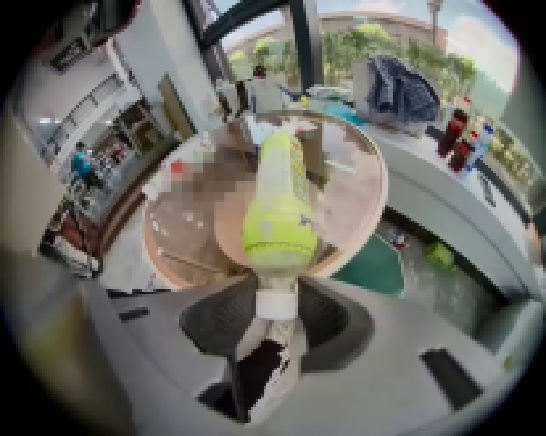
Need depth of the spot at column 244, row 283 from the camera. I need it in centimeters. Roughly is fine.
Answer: about 9 cm
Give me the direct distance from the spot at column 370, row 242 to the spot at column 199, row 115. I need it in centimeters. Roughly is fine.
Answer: about 147 cm
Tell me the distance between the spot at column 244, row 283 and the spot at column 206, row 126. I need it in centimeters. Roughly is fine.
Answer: about 138 cm
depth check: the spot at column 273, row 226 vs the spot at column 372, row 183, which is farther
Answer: the spot at column 372, row 183
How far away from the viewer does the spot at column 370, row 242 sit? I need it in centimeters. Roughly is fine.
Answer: about 30 cm
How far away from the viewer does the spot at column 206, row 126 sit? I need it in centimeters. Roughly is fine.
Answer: about 96 cm
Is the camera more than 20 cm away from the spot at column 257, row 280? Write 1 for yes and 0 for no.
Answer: 0
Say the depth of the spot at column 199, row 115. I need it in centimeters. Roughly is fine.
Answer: about 87 cm
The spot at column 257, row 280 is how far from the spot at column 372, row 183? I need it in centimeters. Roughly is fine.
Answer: about 22 cm
